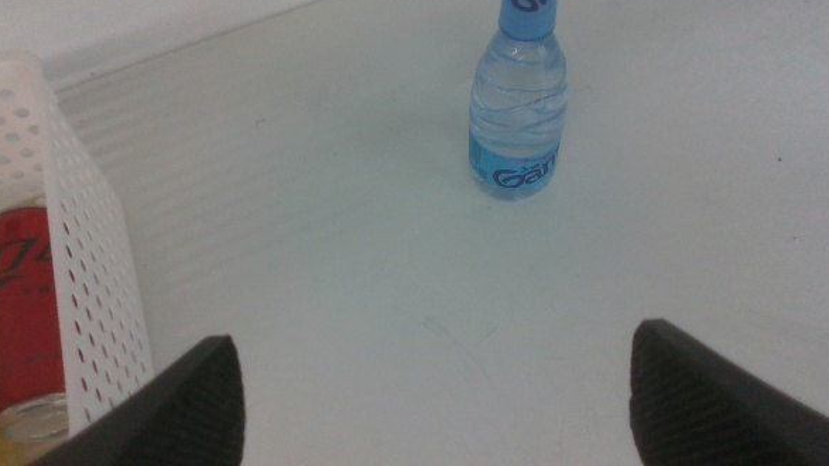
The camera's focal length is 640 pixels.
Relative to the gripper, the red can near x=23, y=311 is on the left.
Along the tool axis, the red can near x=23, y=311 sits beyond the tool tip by 0.231 meters.
